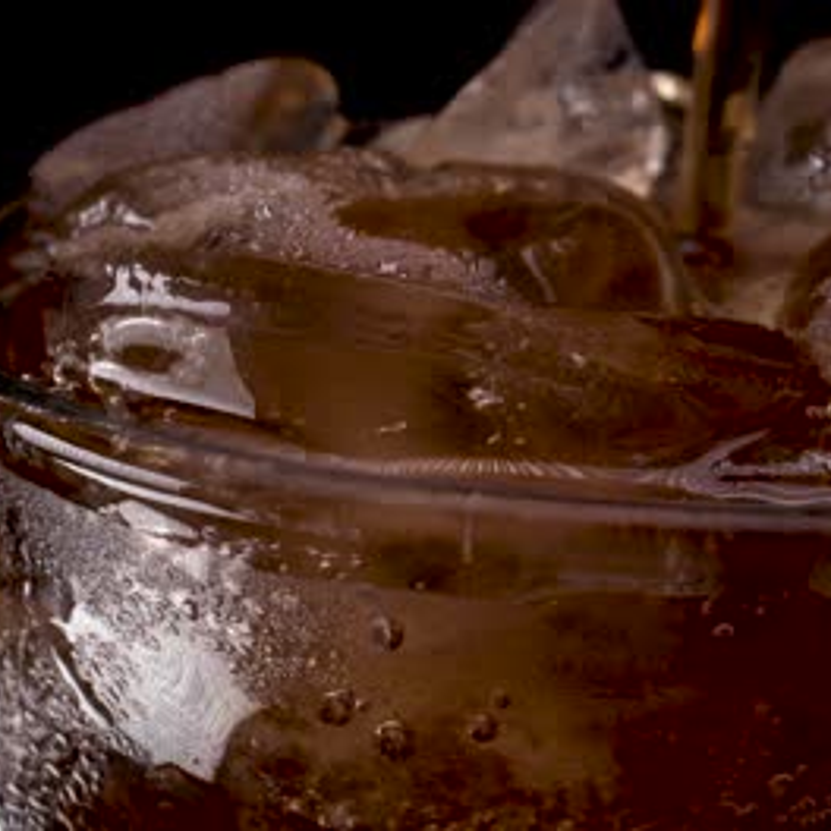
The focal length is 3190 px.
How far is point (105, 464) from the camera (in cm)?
16.0
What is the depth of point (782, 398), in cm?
16.4
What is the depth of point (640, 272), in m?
0.188
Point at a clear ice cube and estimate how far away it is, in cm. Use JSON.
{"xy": [420, 366], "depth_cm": 16.2}
